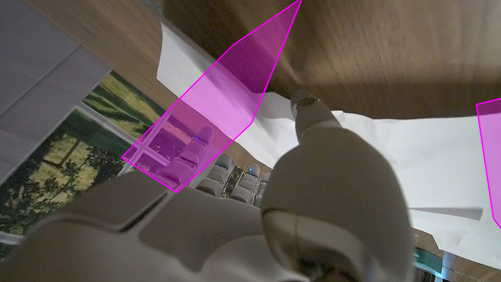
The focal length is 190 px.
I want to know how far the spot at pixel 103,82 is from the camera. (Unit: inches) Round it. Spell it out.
Fourteen inches.
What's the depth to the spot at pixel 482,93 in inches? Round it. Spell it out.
Four inches.
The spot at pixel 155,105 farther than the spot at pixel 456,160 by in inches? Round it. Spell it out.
Twelve inches.
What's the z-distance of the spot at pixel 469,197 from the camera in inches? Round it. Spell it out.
Six inches.
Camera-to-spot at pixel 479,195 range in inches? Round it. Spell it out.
Six inches.
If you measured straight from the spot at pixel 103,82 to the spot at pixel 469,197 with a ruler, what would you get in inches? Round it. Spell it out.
Twenty inches.
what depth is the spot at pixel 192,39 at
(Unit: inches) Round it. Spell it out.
Seven inches.
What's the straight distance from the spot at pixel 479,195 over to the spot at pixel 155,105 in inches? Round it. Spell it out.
Nineteen inches.
